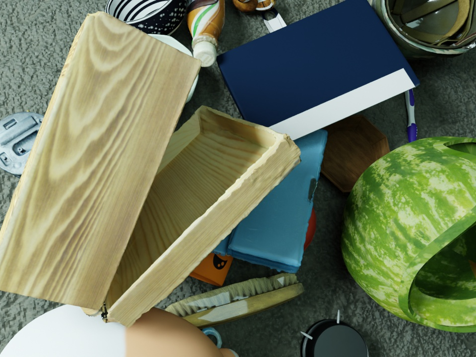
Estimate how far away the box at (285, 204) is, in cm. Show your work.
Opposite edges: (319, 130), (279, 271)
Real size across the line of sight ≈ 19.5 cm
Size in pixels = √((319 − 279)² + (271 − 130)²) = 147 px
Focal length ≈ 450 px
Depth = focal length × real size / size in pixels = 450 × 19.5 / 147 = 59.7 cm
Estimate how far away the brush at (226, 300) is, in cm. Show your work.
Opposite edges: (172, 313), (296, 276)
Real size across the line of sight ≈ 17.4 cm
Size in pixels = √((296 − 172)² + (313 − 276)²) = 129 px
Depth = focal length × real size / size in pixels = 450 × 17.4 / 129 = 60.7 cm
